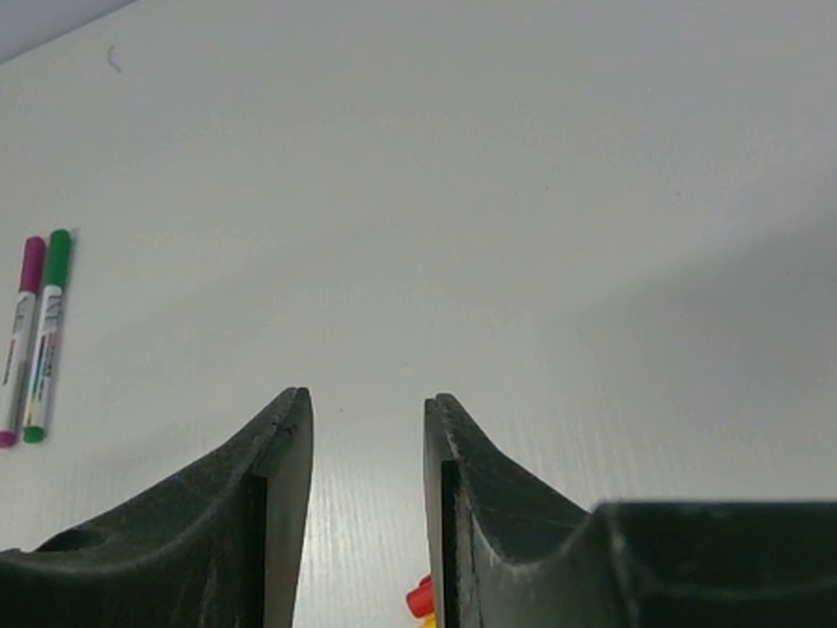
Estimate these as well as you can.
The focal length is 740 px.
### Is a rightward sweep from the image centre the one that risks meeting the green cap seen at column 56, row 267?
No

### Is the green cap seen at column 56, row 267 closest to the right or left edge of the photo?
Left

